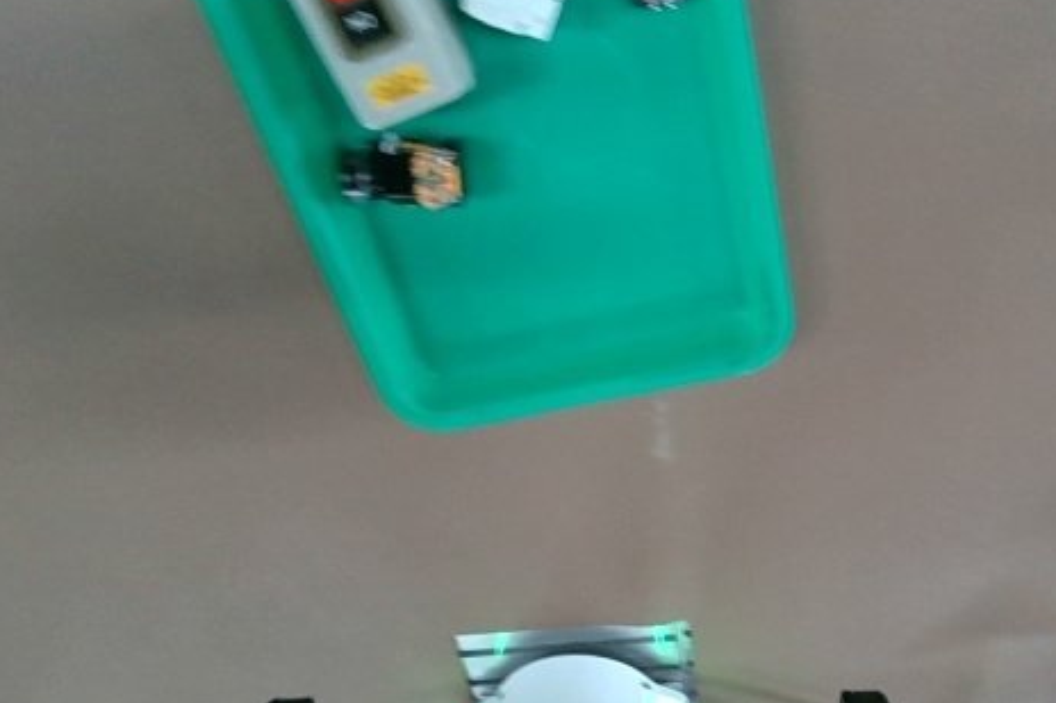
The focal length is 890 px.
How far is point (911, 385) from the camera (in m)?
0.596
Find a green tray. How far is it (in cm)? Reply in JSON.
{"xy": [611, 258], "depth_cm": 54.0}
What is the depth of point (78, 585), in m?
0.691
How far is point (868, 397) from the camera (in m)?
0.600
